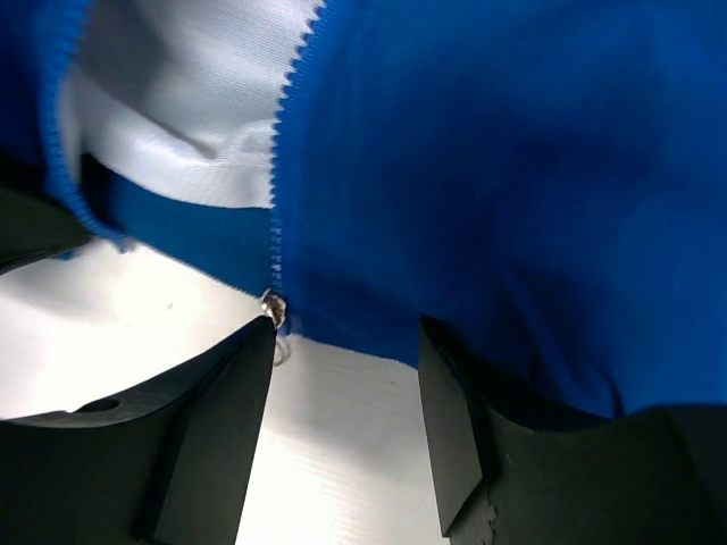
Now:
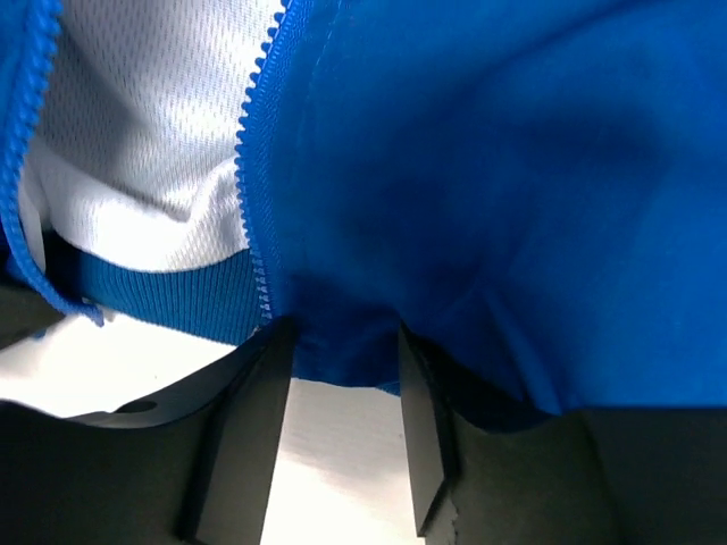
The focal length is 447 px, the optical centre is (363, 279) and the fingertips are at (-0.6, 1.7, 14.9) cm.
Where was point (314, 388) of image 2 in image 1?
[319, 346]
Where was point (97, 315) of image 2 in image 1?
[121, 242]
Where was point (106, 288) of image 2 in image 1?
[132, 213]
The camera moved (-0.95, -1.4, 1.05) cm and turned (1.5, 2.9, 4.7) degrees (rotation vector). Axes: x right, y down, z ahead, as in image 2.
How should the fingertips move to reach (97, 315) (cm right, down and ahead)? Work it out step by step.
Match in image 1: (121, 242)
Lens distortion: small
Without the rotation = (121, 242) rotated by (-1.5, -2.9, -4.7) degrees = (89, 274)
Disparity in y = 274 - 315 = -41 px
Pixels from centre = 274 - 279 = -5 px
Depth = (focal length × move down - pixels from centre × move ahead) / disparity = (447 × (-1.4) - (-5) × 1.05) / (-41) = (-625.8 - (-5.25)) / (-41) = -620.55 / (-41) = 15.1 cm
Right of the camera = (x - centre x) × depth / focal length = (97 - 363) × 15.1 / 447 = -9.0 cm
Down from the camera = (y - centre y) × depth / focal length = (315 - 279) × 15.1 / 447 = 1.2 cm
Offset = (right, down, depth) - fingertips = (-9.0, 1.2, 15.1) - (-0.6, 1.7, 14.9) = (-8.4, -0.5, 0.2) cm
Is that point where the fingertips would close? no
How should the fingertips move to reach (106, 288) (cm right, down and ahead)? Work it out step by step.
Match in image 1: (132, 213)
Lens distortion: small
Without the rotation = (132, 213) rotated by (-1.5, -2.9, -4.7) degrees = (99, 244)
Disparity in y = 244 - 288 = -44 px
Pixels from centre = 244 - 279 = -35 px
Depth = (focal length × move down - pixels from centre × move ahead) / disparity = (447 × (-1.4) - (-35) × 1.05) / (-44) = (-625.8 - (-36.75)) / (-44) = -589.05 / (-44) = 13.4 cm
Right of the camera = (x - centre x) × depth / focal length = (106 - 363) × 13.4 / 447 = -7.7 cm
Down from the camera = (y - centre y) × depth / focal length = (288 - 279) × 13.4 / 447 = 0.3 cm
Offset = (right, down, depth) - fingertips = (-7.7, 0.3, 13.4) - (-0.6, 1.7, 14.9) = (-7.1, -1.4, -1.5) cm
Is that point where the fingertips would close? no
